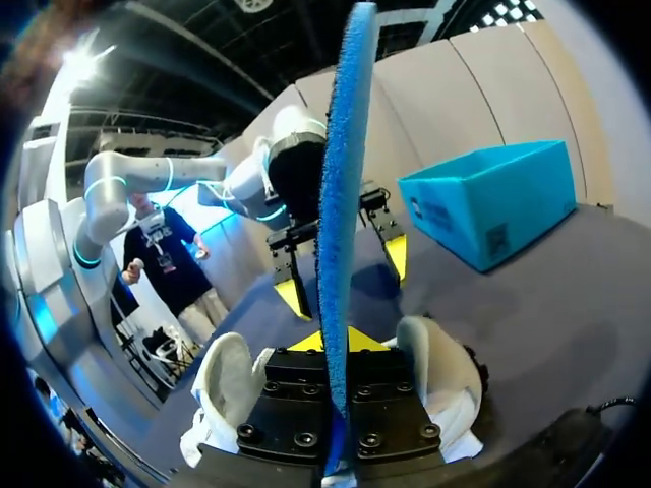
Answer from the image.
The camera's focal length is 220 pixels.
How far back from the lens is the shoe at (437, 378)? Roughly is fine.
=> Depth: 0.08 meters.
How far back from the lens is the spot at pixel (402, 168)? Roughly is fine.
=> Depth: 1.58 meters.
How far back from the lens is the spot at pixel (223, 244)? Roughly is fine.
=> Depth: 1.94 meters.
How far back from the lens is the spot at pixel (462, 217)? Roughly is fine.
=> Depth: 0.27 meters.
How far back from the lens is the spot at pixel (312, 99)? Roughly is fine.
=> Depth: 1.34 meters.
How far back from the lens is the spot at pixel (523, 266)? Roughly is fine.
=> Depth: 0.22 meters.
